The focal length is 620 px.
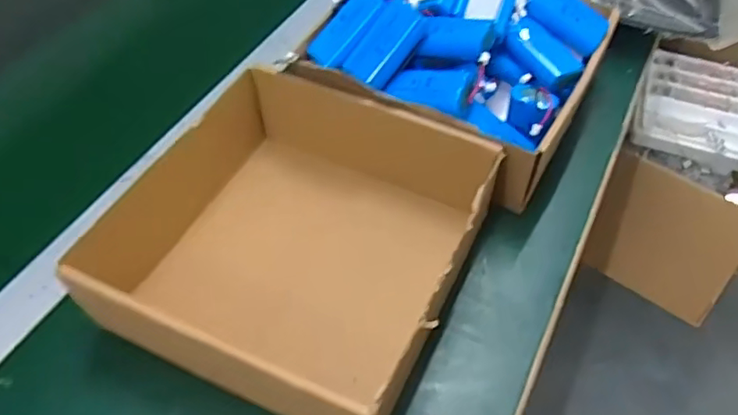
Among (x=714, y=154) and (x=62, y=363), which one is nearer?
(x=62, y=363)

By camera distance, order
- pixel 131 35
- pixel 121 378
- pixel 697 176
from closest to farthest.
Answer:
pixel 121 378 < pixel 131 35 < pixel 697 176

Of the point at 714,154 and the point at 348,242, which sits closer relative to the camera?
the point at 348,242

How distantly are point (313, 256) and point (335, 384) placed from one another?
0.095 metres

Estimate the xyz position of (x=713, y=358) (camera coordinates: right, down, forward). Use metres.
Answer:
(0.634, 0.278, 1.097)

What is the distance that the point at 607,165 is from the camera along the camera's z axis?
1.646ft

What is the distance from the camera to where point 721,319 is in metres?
1.098

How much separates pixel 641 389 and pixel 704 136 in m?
0.478

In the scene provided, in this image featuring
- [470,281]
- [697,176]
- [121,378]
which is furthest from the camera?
[697,176]

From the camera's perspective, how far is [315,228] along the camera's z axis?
1.499 ft

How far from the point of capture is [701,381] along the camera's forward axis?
1101 mm

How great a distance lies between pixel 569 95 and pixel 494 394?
226 millimetres

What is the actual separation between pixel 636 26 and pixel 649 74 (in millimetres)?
697

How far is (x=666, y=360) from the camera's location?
1.132 m

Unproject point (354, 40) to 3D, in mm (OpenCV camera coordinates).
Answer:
(-10, -124, 462)

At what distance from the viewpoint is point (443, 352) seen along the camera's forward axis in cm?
40.1

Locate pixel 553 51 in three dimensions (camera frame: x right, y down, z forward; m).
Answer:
(0.142, -0.119, 0.464)

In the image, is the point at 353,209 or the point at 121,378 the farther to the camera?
the point at 353,209

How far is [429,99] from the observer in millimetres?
435

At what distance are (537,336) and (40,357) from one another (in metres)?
0.313

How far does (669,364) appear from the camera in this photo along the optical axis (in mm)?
1130

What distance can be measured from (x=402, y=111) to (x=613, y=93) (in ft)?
0.773

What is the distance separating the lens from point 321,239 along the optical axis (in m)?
0.451
